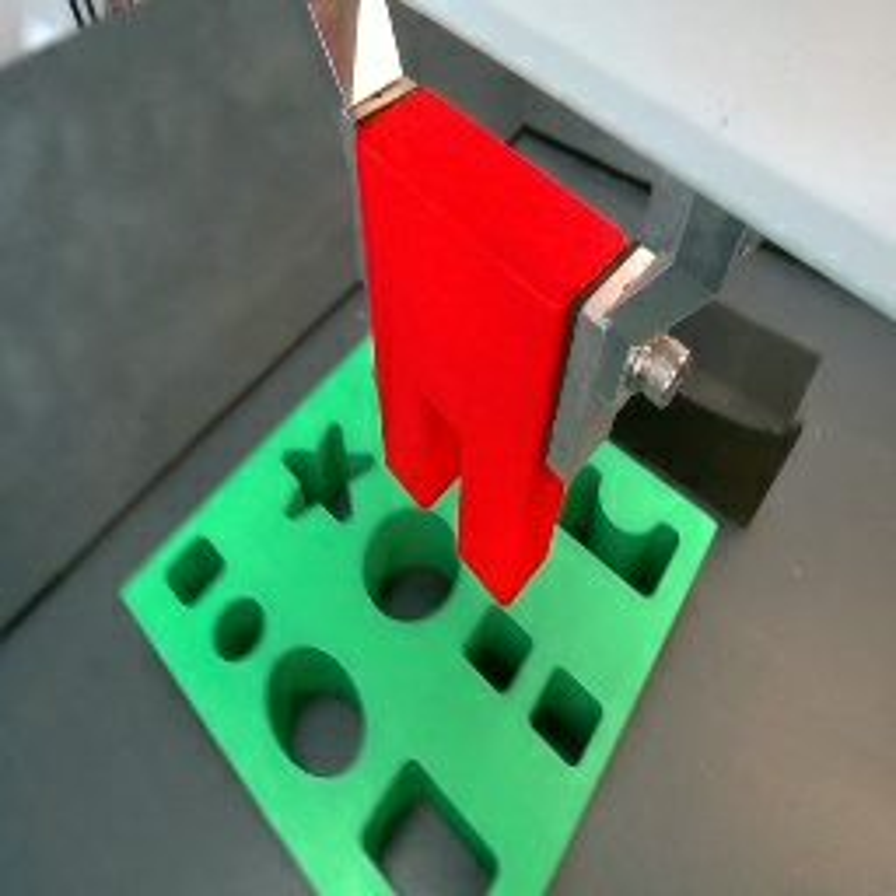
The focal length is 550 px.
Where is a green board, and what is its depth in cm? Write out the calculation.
Position in the image: (309, 582)
Endpoints: (175, 533), (616, 739)
Span in the image = √((616 - 175)² + (739 - 533)²) = 487 px
True span ≈ 24.4 cm
Depth = focal length × true span / span in the image = 550 × 24.4 / 487 = 27.6 cm
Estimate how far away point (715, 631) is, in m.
0.32
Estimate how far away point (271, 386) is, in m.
0.42
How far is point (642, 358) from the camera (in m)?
0.10
